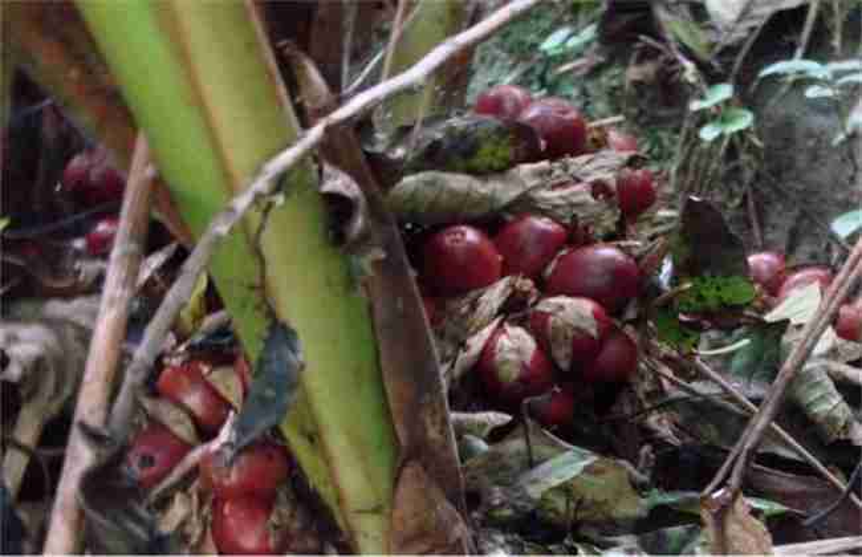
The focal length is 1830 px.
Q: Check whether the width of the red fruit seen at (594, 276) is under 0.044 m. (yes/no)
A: Yes.
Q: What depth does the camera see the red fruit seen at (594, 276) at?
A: 0.626 m.
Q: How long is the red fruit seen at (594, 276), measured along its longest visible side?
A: 0.032 m.
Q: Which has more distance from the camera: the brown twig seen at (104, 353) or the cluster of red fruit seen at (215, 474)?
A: The cluster of red fruit.
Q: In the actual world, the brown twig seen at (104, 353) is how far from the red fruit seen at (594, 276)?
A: 0.217 m.
